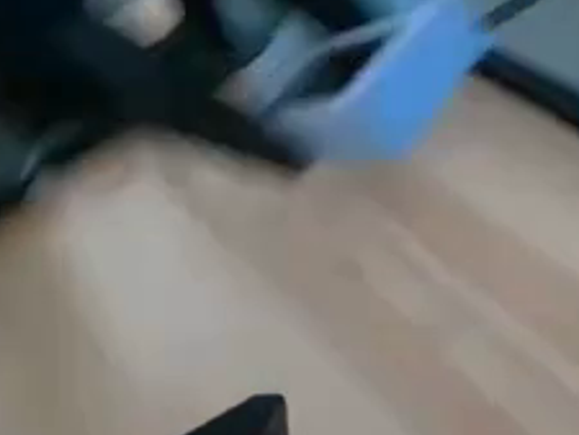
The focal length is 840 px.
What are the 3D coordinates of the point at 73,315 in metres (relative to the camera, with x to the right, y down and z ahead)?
(-0.137, 0.065, 0.575)

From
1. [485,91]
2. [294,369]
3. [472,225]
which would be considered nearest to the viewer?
[294,369]

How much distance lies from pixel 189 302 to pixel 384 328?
134mm

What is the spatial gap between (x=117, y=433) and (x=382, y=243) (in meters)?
0.199

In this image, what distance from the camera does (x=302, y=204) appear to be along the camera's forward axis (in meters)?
0.596

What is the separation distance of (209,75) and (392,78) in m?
0.047

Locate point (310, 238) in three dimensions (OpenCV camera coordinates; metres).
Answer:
(0.016, 0.014, 0.570)

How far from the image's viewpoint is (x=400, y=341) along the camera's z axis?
1.601 feet

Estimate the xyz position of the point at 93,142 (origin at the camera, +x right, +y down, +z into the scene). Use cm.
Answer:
(-15.0, -5.7, 71.2)

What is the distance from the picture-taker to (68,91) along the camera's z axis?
0.694 ft

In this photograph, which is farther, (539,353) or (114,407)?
(114,407)

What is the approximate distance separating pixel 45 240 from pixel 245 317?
18.3cm

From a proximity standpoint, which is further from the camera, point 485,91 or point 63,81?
point 485,91

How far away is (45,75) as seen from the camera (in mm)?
206

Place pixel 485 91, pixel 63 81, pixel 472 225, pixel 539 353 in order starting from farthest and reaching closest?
pixel 485 91
pixel 472 225
pixel 539 353
pixel 63 81

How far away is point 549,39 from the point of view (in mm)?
2116

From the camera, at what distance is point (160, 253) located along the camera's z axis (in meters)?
0.597

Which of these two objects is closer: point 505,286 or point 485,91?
point 505,286

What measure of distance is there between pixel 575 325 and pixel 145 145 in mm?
376

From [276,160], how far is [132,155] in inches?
19.81

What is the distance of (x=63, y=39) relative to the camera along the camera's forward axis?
19.1 centimetres

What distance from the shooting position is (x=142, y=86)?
19.9 centimetres

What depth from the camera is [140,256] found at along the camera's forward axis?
1.970 ft
